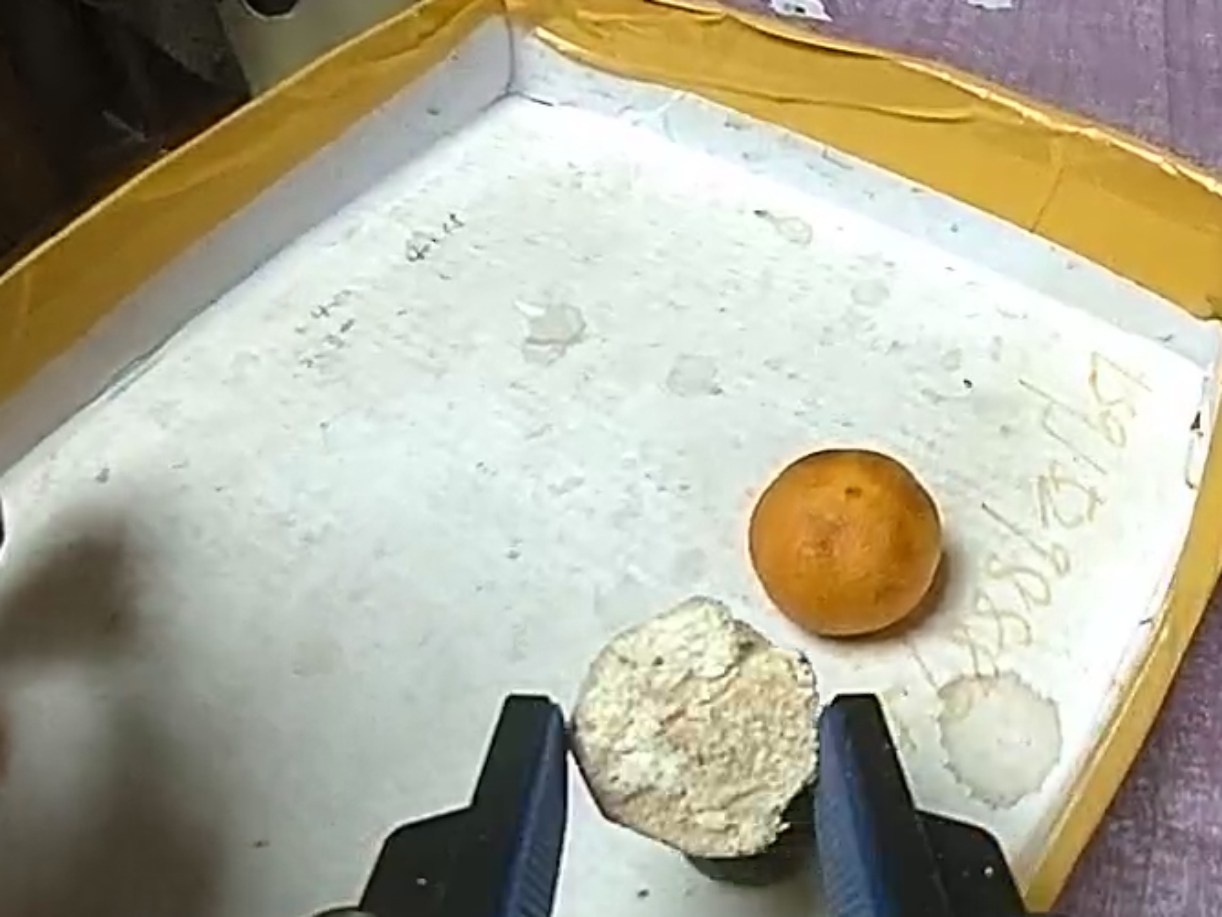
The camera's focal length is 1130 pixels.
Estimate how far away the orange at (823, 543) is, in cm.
18.2
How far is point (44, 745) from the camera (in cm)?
17.9
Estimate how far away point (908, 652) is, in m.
0.185
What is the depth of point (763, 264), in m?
0.253
